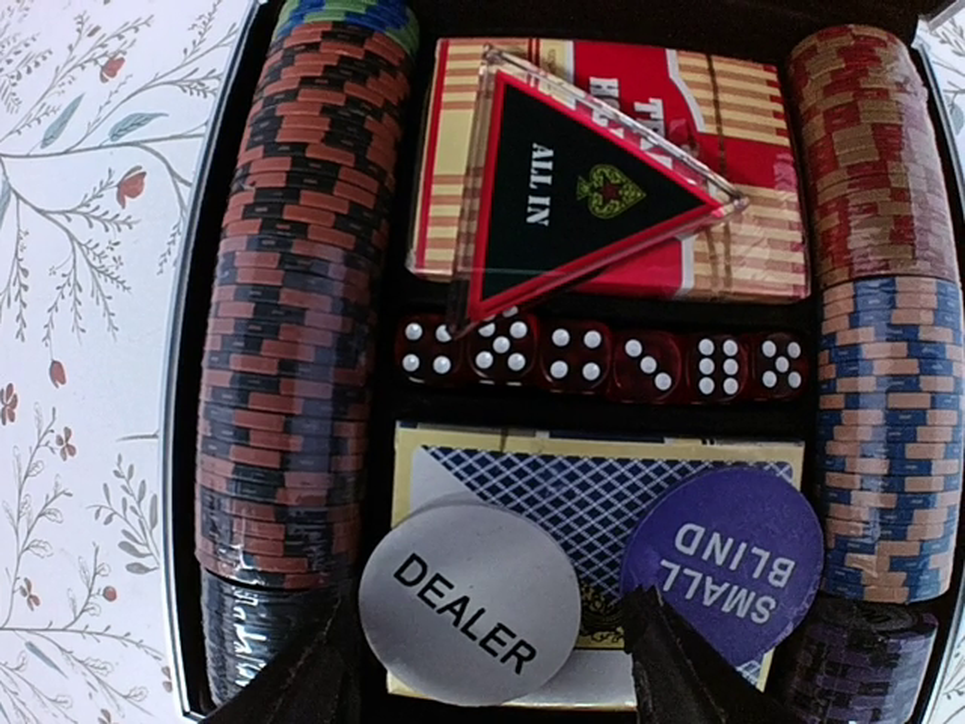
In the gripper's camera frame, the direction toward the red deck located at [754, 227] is up.
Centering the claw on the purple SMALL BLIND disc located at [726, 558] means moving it 0.047 m to the right and 0.012 m up.
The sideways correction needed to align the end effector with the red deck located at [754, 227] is 0.060 m to the right.
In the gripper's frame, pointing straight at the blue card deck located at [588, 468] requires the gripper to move up.
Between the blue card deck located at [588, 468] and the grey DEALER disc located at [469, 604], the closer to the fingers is the grey DEALER disc.
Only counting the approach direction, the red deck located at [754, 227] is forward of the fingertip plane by 0.043 m.
